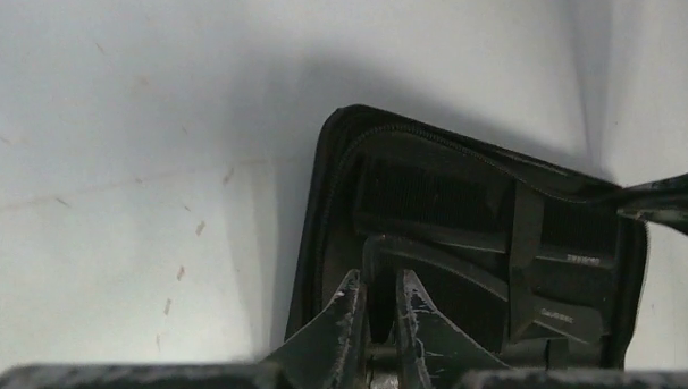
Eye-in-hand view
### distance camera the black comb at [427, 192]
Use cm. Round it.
21 centimetres.

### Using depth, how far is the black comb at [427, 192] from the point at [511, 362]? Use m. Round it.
0.10 metres.

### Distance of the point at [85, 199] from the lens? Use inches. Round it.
6 inches.

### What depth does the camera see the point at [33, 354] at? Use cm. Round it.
14 centimetres.

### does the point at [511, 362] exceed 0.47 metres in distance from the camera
No.

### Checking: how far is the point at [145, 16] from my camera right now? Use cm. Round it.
16 centimetres.

